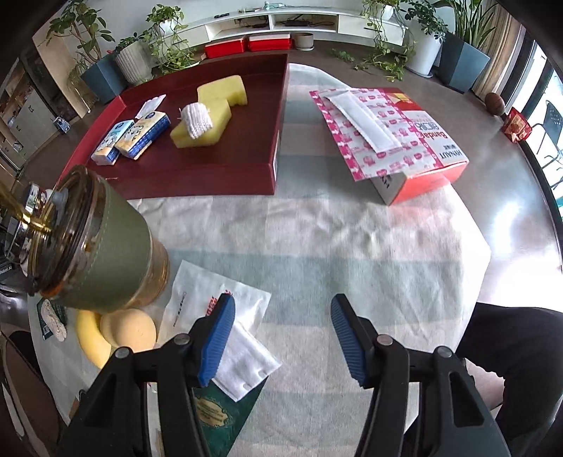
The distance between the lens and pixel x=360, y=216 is 18 cm.
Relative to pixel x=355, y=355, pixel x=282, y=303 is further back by 8 cm.
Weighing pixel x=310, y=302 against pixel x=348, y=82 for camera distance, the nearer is pixel x=310, y=302.
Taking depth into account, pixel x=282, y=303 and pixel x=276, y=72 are 34 cm apart.
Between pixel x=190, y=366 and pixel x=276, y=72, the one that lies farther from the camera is pixel x=276, y=72.
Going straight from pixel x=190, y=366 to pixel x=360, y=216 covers 16 cm.
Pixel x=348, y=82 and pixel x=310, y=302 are 137 cm apart.
